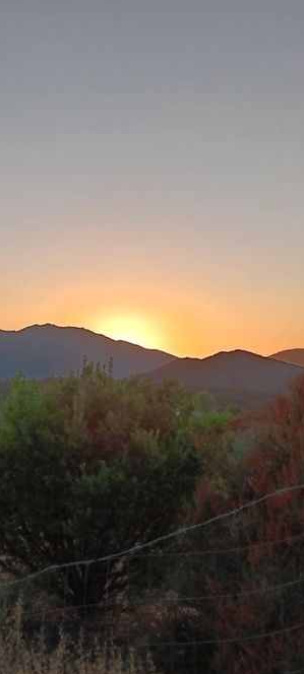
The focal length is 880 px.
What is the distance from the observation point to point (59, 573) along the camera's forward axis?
7811mm

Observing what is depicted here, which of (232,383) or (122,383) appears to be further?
(232,383)

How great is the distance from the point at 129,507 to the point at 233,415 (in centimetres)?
303

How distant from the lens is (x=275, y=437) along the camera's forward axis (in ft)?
21.4

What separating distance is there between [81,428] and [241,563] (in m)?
2.45

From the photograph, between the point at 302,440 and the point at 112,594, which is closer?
the point at 302,440

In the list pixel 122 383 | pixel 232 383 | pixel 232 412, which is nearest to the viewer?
pixel 122 383

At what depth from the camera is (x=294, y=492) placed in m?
5.75

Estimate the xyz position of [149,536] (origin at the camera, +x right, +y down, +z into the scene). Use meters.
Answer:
(-0.02, 1.83, 8.02)

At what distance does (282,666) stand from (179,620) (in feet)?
4.36

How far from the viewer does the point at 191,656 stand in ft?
20.2

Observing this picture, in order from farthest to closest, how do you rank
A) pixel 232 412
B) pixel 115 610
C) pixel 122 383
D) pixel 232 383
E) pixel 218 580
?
pixel 232 383, pixel 232 412, pixel 122 383, pixel 115 610, pixel 218 580

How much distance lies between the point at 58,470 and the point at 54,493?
217 mm

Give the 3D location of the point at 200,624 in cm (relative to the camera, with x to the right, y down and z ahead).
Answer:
(34, 200, 607)

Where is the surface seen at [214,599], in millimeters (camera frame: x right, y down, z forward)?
(412, 1750, 5830)

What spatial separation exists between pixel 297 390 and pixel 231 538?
1.44 meters

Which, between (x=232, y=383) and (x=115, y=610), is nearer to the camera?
(x=115, y=610)

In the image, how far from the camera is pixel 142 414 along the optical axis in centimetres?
829

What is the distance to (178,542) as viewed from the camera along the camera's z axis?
6.82 meters

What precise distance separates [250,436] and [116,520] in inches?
60.7

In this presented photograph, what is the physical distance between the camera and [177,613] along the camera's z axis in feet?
21.0

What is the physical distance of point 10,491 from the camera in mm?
7833

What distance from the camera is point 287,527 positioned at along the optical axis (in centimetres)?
561
